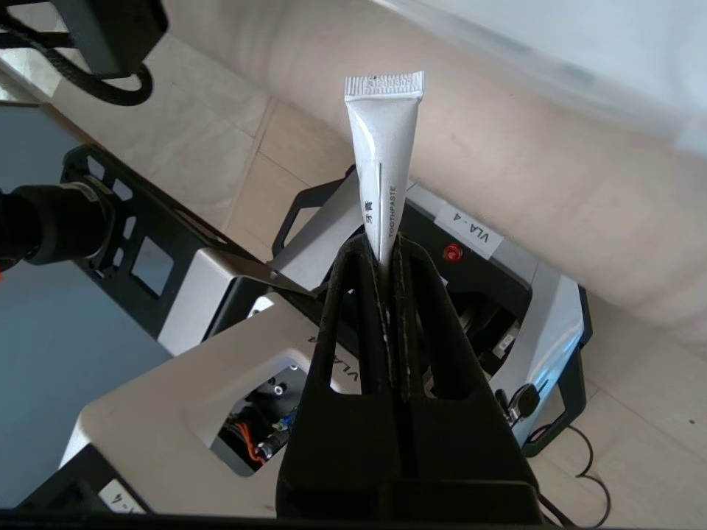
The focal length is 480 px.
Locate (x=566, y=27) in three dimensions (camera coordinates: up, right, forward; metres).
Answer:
(0.088, 0.079, 0.176)

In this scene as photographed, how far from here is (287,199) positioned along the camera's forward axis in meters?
1.201

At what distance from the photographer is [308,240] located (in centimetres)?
79.7

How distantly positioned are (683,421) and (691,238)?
0.881 metres

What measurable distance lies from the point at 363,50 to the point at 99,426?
0.816 feet

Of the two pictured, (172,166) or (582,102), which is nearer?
(582,102)

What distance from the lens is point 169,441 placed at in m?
0.282

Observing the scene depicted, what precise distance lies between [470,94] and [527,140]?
3.1 cm

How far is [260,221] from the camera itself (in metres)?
1.263

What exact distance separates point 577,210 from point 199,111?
4.177 ft

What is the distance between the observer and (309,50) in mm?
231

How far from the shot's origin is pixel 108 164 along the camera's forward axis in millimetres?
541

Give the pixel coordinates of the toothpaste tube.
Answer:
[382,157]

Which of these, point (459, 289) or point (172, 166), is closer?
point (459, 289)

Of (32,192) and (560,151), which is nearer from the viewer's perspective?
(560,151)

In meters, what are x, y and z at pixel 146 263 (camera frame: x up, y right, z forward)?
(0.002, -0.245, 0.549)

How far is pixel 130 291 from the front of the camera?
56.5 centimetres

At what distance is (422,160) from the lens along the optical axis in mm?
219
